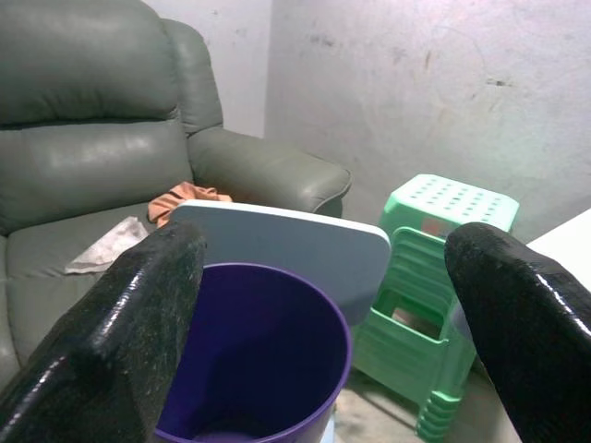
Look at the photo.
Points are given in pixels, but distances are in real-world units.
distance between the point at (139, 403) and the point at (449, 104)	1115 mm
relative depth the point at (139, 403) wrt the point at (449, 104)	-960 mm
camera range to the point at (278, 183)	937 mm
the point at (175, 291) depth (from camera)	77 mm
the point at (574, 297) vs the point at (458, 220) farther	the point at (458, 220)
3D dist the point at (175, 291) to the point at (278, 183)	865 mm
